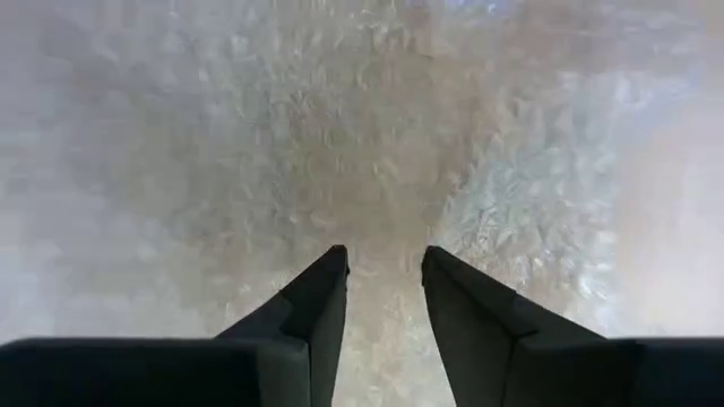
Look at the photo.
Judging by the wrist camera, the tool tip reaches alignment with the bubble wrap at (x=338, y=135) by moving up.
Relative to my fingers, the bubble wrap at (x=338, y=135) is on my left.
